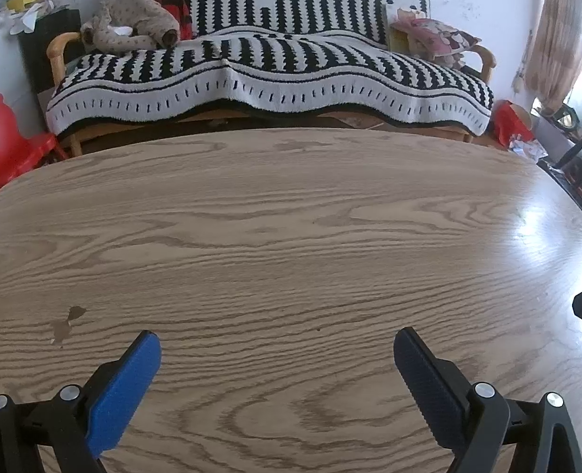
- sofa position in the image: [269, 71]
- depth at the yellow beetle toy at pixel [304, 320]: Not visible.
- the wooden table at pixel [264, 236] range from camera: 25.9 cm.
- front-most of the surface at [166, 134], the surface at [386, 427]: The surface at [386, 427].
